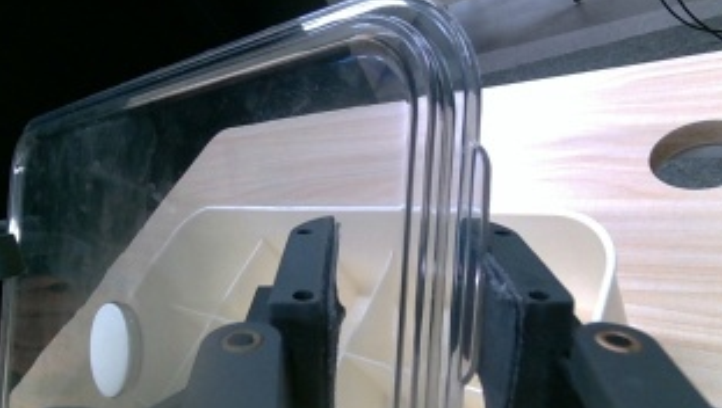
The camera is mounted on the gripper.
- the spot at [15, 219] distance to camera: 277 millimetres
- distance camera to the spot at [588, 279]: 202 millimetres
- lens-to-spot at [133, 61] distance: 1356 millimetres
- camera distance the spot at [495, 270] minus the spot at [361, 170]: -68 millimetres
